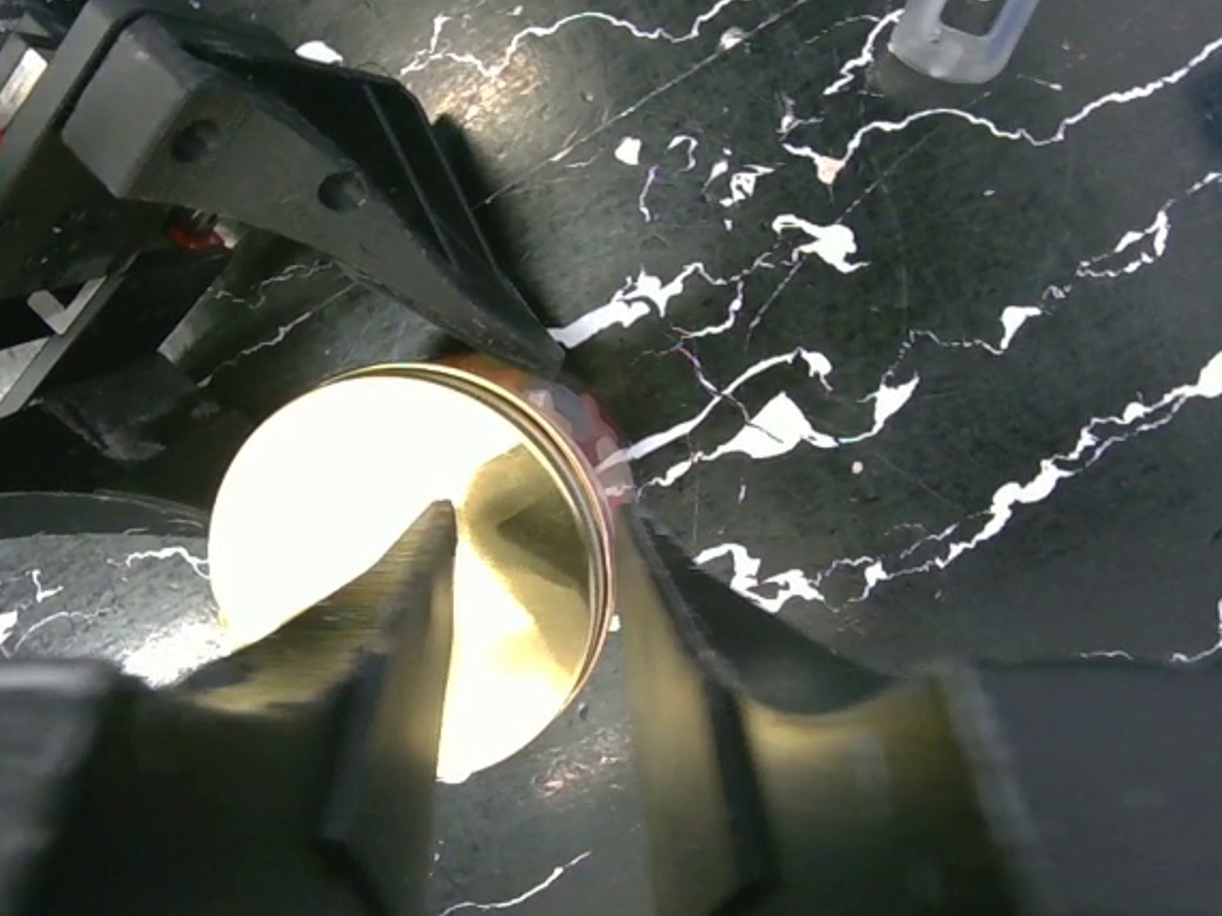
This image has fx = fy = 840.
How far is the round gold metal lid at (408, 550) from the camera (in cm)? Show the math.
True size ≈ 8.0 cm
Edge pixels: (246, 444), (588, 669)
Apparent size = √((588 - 246)² + (669 - 444)²) = 409 px
Distance = focal length · true size / apparent size = 840 · 8.0 / 409 = 16.4 cm
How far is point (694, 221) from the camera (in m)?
0.21
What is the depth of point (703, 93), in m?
0.21
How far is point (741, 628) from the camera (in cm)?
9.0
